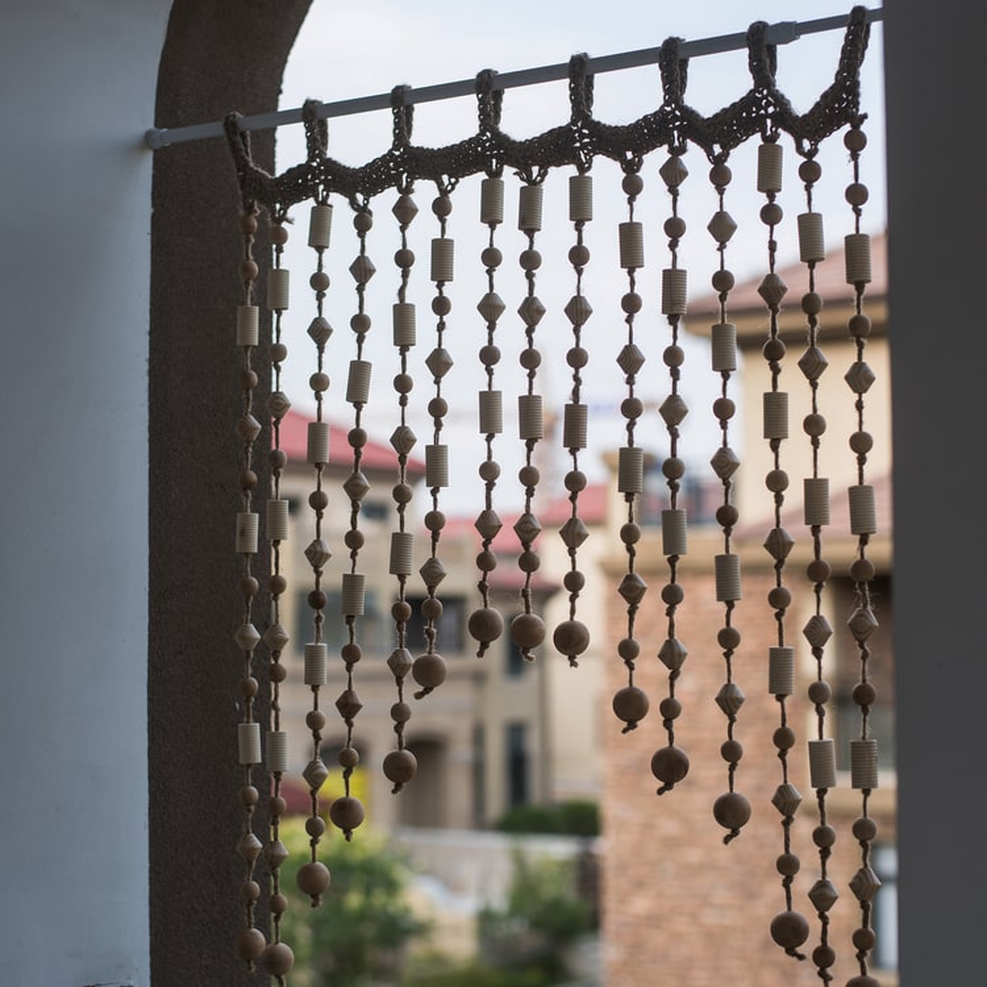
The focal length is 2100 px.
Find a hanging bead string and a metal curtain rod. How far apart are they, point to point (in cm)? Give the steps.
Hanging bead string: pixel (777, 549), depth ≈ 167.9 cm
Metal curtain rod: pixel (503, 82), depth ≈ 176.8 cm
Difference in the image plane ≈ 44.8 cm
Depth difference = 176.8 − 167.9 = 8.9 cm
Distance = √(difference in the image plane² + depth difference²) = √(44.8² + 8.9²) = 45.7 cm
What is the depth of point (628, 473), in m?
1.724
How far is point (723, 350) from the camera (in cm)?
169.6
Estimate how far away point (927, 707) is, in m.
1.412
